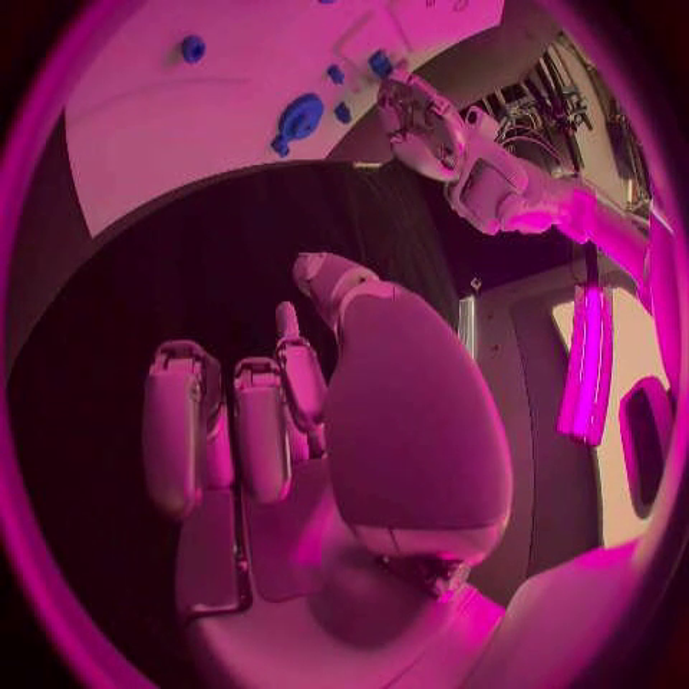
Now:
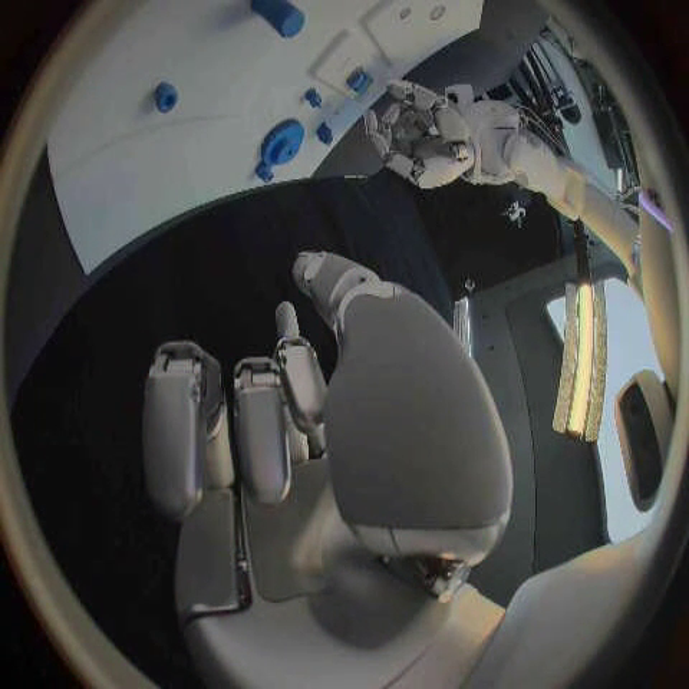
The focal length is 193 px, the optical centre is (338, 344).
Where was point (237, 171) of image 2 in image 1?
[254, 142]
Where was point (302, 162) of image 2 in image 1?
[319, 141]
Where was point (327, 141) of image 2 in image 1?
[345, 122]
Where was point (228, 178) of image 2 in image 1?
[245, 149]
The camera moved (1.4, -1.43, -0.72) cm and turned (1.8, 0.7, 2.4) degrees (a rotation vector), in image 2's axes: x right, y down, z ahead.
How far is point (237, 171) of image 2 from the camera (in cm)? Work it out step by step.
In image 1: (254, 142)
Lens distortion: too large to triangulate
Depth by eye ≈ 18.7 cm
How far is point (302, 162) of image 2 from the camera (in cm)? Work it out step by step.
In image 1: (319, 141)
Lens distortion: too large to triangulate
Depth by eye ≈ 27.9 cm
